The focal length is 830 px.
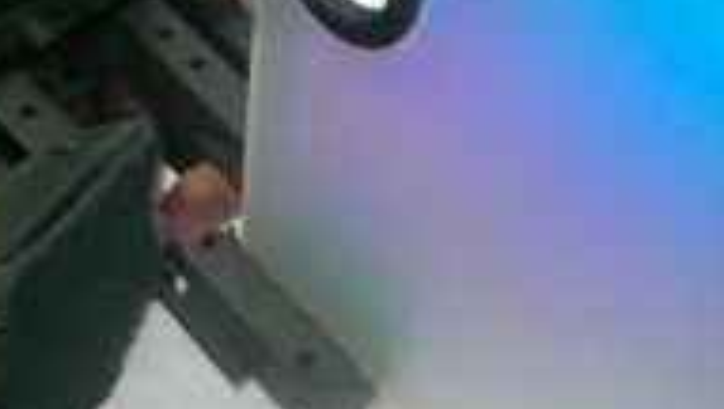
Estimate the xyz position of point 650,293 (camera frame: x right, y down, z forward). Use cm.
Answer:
(2.6, 0.8, 7.4)

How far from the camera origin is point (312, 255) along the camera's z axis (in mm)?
116

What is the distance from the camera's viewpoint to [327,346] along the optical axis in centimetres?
13.3

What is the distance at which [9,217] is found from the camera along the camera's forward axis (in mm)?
85

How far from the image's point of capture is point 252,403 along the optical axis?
11.98 inches

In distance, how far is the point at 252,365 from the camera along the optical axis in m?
0.14

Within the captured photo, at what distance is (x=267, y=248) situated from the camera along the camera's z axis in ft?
0.45

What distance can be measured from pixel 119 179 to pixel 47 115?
7.6 centimetres

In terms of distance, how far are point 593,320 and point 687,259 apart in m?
0.01

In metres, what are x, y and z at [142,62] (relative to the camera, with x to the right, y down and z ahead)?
(-0.047, -0.031, 0.177)

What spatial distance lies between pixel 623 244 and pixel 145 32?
0.13m

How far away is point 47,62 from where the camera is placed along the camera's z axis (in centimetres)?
17.0

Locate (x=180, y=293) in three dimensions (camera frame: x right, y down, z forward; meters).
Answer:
(-0.033, 0.016, 0.152)

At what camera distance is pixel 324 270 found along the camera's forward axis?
0.384ft

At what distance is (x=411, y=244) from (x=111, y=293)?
35 mm

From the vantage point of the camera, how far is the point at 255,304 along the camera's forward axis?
13.3 cm
